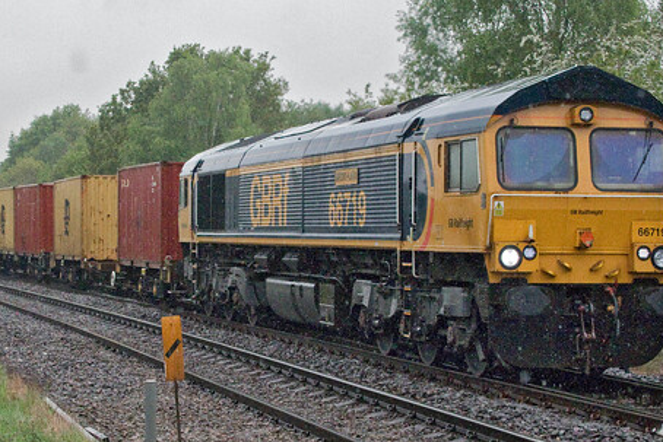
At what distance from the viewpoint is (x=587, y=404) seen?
415 inches

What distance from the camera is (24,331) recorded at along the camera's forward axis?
19505 mm

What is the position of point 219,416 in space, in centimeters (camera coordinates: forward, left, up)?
(1110, 121, -212)

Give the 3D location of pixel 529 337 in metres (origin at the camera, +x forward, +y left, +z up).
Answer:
(11.63, -2.20, -1.31)

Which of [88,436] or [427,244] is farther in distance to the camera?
[427,244]

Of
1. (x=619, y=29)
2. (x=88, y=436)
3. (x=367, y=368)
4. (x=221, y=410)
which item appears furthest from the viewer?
(x=619, y=29)

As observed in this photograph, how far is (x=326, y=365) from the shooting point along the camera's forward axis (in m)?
14.4

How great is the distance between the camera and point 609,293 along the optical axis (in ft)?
39.0

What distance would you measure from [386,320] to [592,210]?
11.9ft

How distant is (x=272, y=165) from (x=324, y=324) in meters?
3.23

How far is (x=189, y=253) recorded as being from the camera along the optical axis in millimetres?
22075

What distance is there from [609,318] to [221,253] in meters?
10.1

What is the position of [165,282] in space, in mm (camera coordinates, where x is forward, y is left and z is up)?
(23900, 3880, -1436)

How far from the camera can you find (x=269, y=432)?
10199mm

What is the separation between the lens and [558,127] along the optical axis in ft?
39.0

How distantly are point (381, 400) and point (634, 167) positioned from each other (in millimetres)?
4055

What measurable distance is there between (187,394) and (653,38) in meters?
18.8

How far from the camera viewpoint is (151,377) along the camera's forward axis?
533 inches

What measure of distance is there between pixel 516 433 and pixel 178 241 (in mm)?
15373

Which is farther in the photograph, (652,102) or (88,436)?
(652,102)

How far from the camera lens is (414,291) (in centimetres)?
1330

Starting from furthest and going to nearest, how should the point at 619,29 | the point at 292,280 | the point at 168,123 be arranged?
the point at 168,123, the point at 619,29, the point at 292,280
